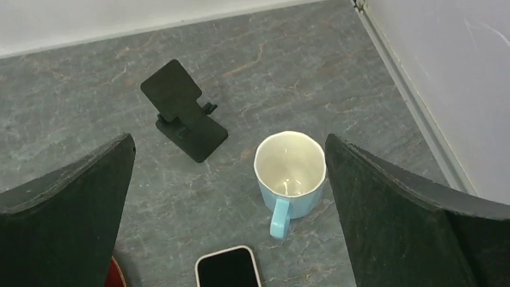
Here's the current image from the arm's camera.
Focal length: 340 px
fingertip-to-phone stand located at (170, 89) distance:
14 inches
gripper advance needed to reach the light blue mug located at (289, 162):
5 inches
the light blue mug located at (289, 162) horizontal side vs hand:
Right
